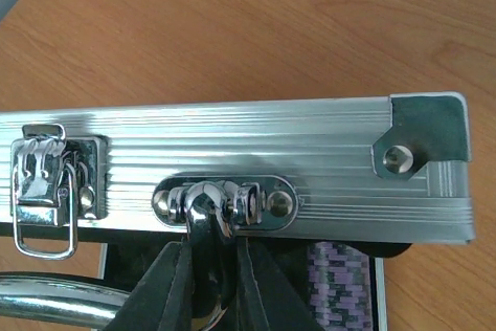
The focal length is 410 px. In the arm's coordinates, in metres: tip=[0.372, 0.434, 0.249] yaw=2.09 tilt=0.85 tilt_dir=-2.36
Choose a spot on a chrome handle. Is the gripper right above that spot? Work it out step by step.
Chrome handle: at (35, 295)
Going straight down, the gripper lands at: (213, 262)
Gap right in the picture ≈ -0.050 m
Gap up in the picture ≈ -0.009 m
Picture right, in the arm's axes = (cos(yaw), sin(yaw)) = (cos(2.09), sin(2.09)) = (-0.496, 0.868)
Picture up, in the arm's axes = (-sin(yaw), cos(yaw)) = (-0.868, -0.496)
Move = gap right · picture right + gap up · picture up = -0.050 · (-0.496, 0.868) + (-0.009) · (-0.868, -0.496) = (0.033, -0.039) m
Goal = tip + move = (0.372, 0.434) + (0.033, -0.039) = (0.405, 0.395) m
Distance to move = √(0.033² + (-0.039)²) = 0.051 m
Lined up (within 0.02 m)? 0.051 ≥ 0.02, so no
